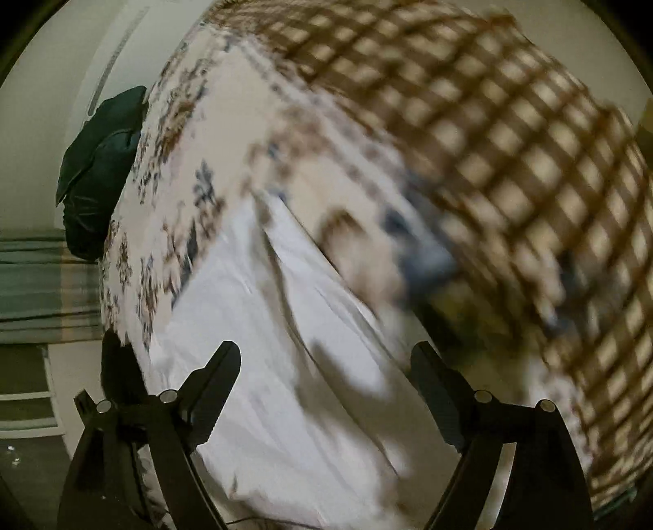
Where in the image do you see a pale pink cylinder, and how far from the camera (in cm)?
pale pink cylinder not found
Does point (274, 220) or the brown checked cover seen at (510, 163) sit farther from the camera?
point (274, 220)
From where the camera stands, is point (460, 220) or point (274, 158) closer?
point (460, 220)
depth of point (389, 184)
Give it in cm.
15.0
